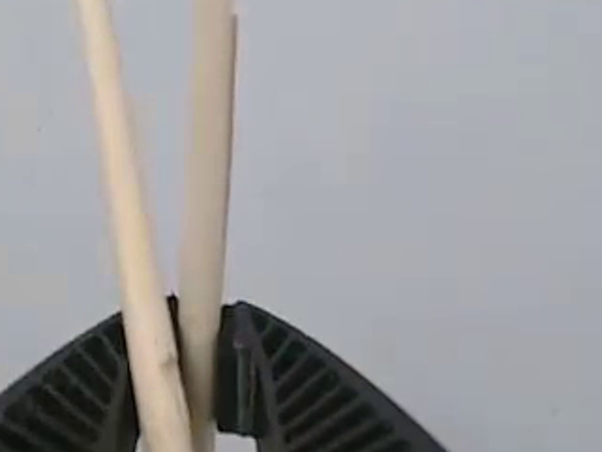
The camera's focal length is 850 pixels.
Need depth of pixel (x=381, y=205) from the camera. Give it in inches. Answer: That's 14.3 in.
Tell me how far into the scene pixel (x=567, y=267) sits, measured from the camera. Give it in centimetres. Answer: Close to 36.5 cm.
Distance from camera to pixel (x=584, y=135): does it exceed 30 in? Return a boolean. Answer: false
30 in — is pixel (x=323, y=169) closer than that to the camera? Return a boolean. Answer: true
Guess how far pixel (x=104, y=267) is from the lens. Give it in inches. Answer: It's roughly 15.4 in from the lens.
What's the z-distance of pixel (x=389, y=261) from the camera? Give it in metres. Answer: 0.373 m or so.
